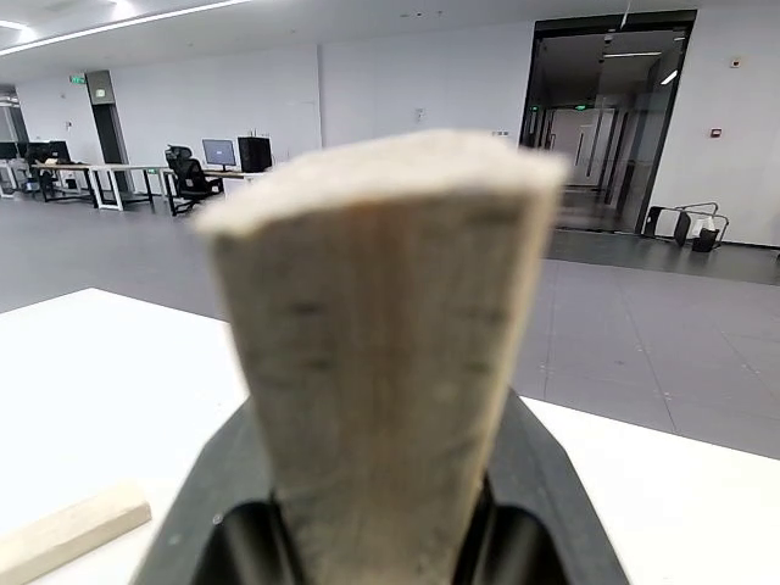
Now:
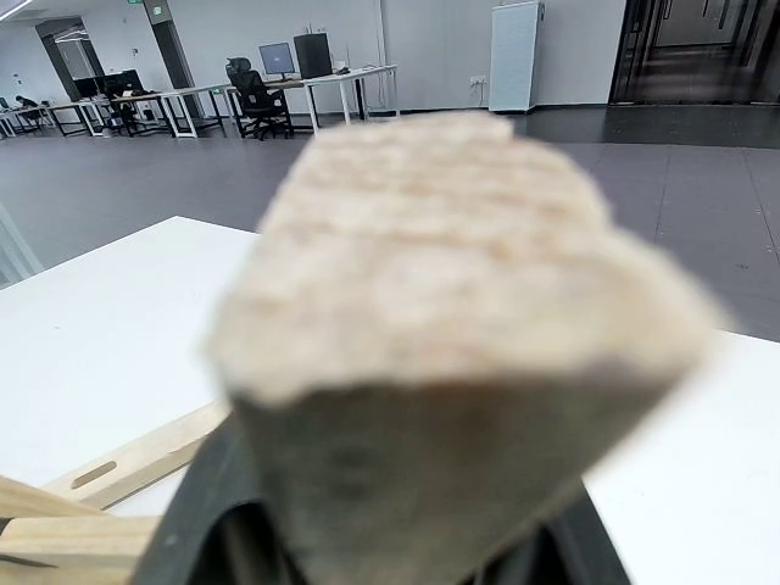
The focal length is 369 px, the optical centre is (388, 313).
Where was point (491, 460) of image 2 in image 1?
on the gripper
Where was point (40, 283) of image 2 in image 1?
out of view
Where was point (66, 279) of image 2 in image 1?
out of view
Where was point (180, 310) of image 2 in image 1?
[94, 390]
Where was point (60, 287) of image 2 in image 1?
out of view
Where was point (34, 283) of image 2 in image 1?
out of view
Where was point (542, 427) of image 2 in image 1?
on the gripper
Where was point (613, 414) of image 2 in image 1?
on the gripper
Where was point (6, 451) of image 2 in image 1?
out of view
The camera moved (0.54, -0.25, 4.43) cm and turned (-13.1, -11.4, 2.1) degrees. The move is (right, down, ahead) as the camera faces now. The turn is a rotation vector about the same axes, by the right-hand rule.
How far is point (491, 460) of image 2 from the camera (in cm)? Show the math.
Same point in image 1: it moves with the camera, so can't triangulate
Estimated depth ≈ 4.4 cm
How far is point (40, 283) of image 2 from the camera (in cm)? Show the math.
Same point in image 1: out of view, so can't triangulate
Estimated depth ≈ 52.8 cm
